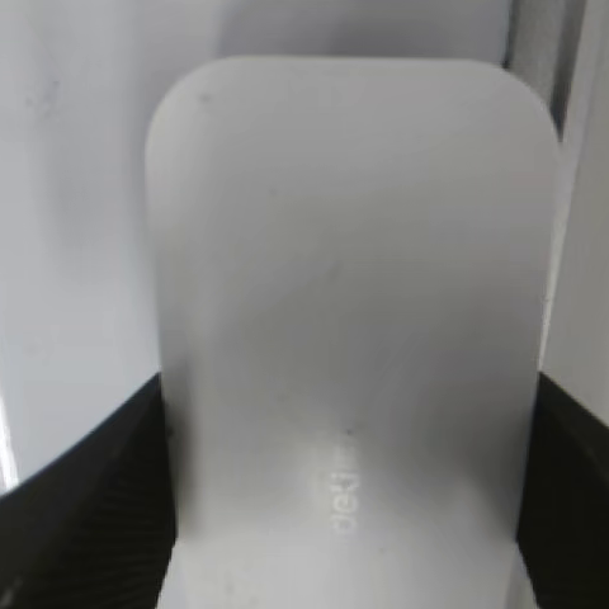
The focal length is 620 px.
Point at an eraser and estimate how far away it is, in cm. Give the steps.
Pixel: (348, 254)
Opposite edges: (161, 333), (539, 333)
Apparent span = 539 - 161 = 378 px
Real span ≈ 5.9 cm
Depth = focal length · real span / apparent span = 620 · 5.9 / 378 = 9.7 cm
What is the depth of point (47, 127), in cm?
14.7
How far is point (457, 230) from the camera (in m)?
0.091
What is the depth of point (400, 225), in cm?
9.0
